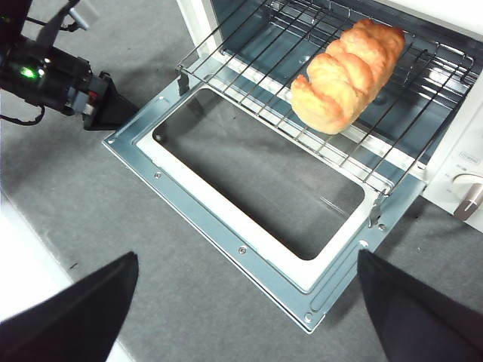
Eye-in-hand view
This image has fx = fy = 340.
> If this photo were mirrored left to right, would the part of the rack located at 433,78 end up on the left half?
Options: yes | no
yes
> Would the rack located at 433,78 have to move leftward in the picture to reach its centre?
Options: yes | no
yes
